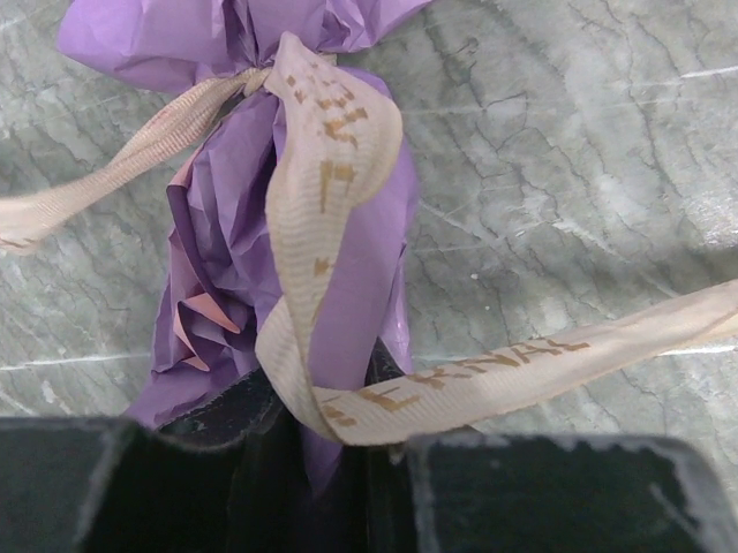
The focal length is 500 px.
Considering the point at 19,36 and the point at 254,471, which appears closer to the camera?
the point at 254,471

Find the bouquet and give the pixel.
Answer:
[218, 242]

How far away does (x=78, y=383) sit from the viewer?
18.6cm

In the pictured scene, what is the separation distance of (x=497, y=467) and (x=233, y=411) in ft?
0.197

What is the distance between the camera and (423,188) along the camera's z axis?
0.499 feet

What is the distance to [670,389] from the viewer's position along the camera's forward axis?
0.144 m

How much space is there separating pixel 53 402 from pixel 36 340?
25mm

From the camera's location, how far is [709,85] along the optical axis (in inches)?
5.28

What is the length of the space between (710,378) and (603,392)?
0.095 feet

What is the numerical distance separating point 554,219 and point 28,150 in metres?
0.185

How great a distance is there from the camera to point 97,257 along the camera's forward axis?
178 millimetres

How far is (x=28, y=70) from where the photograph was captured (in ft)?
0.576

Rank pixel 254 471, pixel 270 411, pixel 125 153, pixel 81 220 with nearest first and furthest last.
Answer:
pixel 254 471
pixel 270 411
pixel 125 153
pixel 81 220

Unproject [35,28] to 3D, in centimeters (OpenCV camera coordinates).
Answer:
(-11.9, -8.8, 17.3)

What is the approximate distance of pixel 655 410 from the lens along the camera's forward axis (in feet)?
0.478

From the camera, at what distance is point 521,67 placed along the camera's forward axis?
0.469ft

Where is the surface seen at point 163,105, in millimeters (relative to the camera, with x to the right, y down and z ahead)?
(-70, -58, 166)
